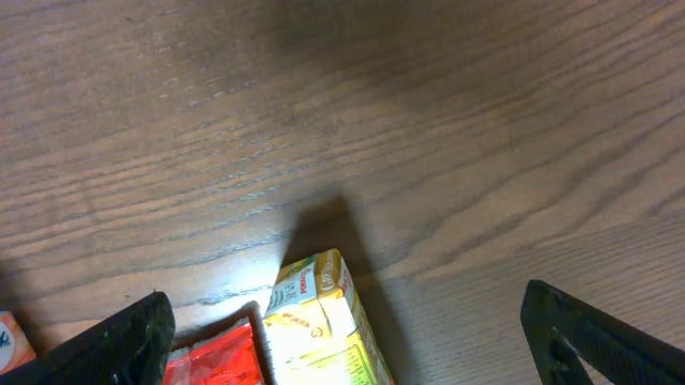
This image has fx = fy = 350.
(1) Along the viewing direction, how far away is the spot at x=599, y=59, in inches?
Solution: 7.6 inches
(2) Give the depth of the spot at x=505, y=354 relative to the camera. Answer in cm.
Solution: 21.8 centimeters
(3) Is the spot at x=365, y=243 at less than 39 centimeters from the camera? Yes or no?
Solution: yes
